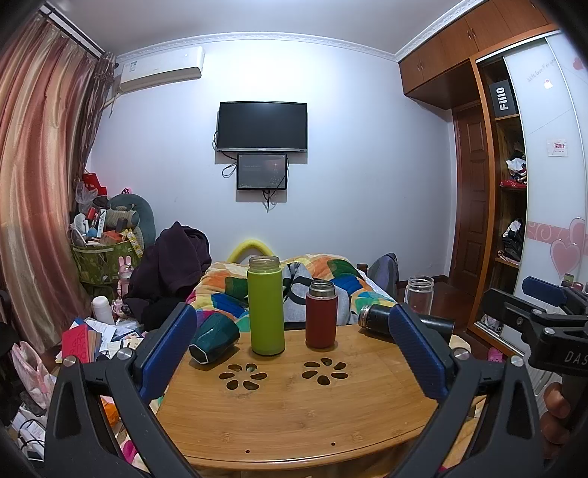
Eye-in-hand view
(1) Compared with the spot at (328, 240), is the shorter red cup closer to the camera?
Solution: Yes
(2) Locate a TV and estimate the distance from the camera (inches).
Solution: (262, 126), 67.4 inches
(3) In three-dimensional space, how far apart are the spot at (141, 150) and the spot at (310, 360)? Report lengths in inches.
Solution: About 83.7 inches
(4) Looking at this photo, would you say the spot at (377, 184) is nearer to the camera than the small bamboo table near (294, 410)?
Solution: No
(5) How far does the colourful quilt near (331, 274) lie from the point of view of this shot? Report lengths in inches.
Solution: About 42.4 inches
